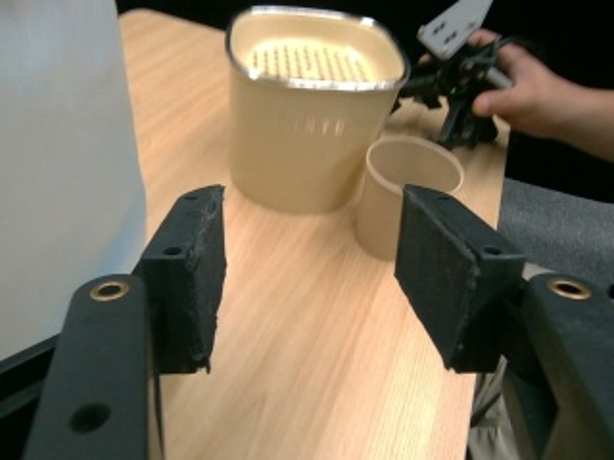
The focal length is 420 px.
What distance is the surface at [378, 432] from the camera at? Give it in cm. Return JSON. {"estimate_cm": 26.0}
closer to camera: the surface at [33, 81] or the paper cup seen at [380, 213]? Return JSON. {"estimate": "surface at [33, 81]"}
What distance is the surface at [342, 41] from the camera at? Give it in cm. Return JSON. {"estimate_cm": 39.0}
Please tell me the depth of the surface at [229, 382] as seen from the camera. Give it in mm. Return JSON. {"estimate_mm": 267}
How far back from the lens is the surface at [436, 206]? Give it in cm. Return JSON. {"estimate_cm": 10.1}
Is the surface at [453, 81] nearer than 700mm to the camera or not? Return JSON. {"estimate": true}
